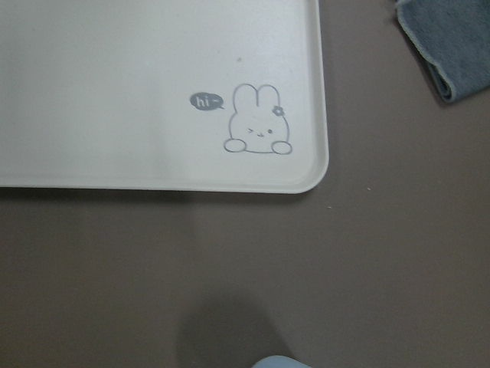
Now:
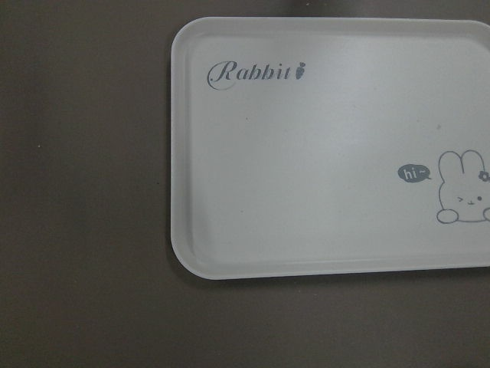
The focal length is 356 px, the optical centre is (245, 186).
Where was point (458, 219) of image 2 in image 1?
[246, 149]
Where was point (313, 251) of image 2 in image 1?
[86, 169]
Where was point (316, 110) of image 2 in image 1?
[111, 30]
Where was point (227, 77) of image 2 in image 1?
out of view
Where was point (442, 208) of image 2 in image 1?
[231, 138]
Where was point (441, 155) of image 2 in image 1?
[237, 87]
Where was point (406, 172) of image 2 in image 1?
[198, 99]
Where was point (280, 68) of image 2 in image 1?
out of view
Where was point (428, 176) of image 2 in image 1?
[221, 106]
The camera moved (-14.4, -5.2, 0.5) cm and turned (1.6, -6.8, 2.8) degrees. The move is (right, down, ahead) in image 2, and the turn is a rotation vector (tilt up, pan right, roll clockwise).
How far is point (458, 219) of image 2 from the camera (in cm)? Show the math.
In image 1: (246, 149)
Lens distortion: small
Corrected for the turn = (246, 149) rotated by (-1.6, 6.8, -2.8) degrees = (287, 158)
Disparity in x = 287 - 458 = -171 px
Pixels from centre = 287 - 245 = 42 px
Depth = (focal length * move right - pixels from centre * move ahead) / disparity = (356 * (-14.4) - 42 * 0.5) / (-171) = (-5126.4 - 21) / (-171) = -5147.4 / (-171) = 30.1 cm
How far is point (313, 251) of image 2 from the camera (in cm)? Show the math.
In image 1: (86, 169)
Lens distortion: small
Corrected for the turn = (86, 169) rotated by (-1.6, 6.8, -2.8) degrees = (134, 186)
Disparity in x = 134 - 313 = -179 px
Pixels from centre = 134 - 245 = -111 px
Depth = (focal length * move right - pixels from centre * move ahead) / disparity = (356 * (-14.4) - (-111) * 0.5) / (-179) = (-5126.4 - (-55.5)) / (-179) = -5070.9 / (-179) = 28.3 cm
